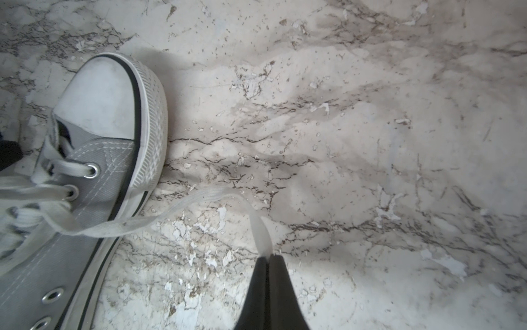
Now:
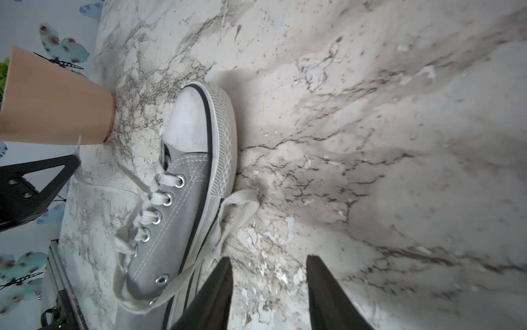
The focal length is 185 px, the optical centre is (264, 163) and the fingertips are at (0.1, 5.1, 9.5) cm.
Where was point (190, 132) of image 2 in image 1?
[110, 114]
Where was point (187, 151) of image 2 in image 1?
[105, 135]
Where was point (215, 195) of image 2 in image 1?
[138, 188]
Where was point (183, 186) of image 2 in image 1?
[96, 177]
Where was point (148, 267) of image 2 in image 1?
[30, 283]
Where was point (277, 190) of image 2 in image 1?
[210, 184]
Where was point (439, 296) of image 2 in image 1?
[321, 251]
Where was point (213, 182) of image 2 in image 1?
[137, 174]
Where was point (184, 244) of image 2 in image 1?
[92, 246]
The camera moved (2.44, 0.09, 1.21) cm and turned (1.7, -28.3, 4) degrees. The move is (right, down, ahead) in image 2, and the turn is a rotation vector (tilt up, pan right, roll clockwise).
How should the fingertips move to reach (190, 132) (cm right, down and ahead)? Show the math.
In image 1: (110, 114)
Lens distortion: small
Without the rotation = (110, 114) rotated by (-1.7, 28.3, -4) degrees = (225, 136)
Parallax in x = 225 - 190 = 35 px
Pixels from centre = 225 - 264 = -39 px
Depth = (focal length * move right - pixels from centre * move ahead) / parallax = (185 * 2.44 - (-39) * 1.21) / 35 = (451.4 - (-47.19)) / 35 = 498.59 / 35 = 14.2 cm
Right of the camera ≈ -5.7 cm
Down from the camera ≈ -2.2 cm
From the fingertips = (right, down, depth) - fingertips = (-5.7, -2.2, 14.2) - (0.1, 5.1, 9.5) = (-5.8, -7.3, 4.7) cm
Between the fingers? no
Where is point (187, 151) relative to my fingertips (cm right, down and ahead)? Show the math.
In image 1: (105, 135)
Lens distortion: small
Without the rotation = (105, 135) rotated by (-1.7, 28.3, -4) degrees = (223, 152)
Parallax in x = 223 - 187 = 36 px
Pixels from centre = 223 - 264 = -41 px
Depth = (focal length * move right - pixels from centre * move ahead) / parallax = (185 * 2.44 - (-41) * 1.21) / 36 = (451.4 - (-49.61)) / 36 = 501.01 / 36 = 13.9 cm
Right of the camera = (x - centre x) * depth / focal length = (187 - 264) * 13.9 / 185 = -5.8 cm
Down from the camera = (y - centre y) * depth / focal length = (151 - 163) * 13.9 / 185 = -0.9 cm
From the fingertips = (right, down, depth) - fingertips = (-5.8, -0.9, 13.9) - (0.1, 5.1, 9.5) = (-5.9, -6.0, 4.4) cm
Between the fingers? no
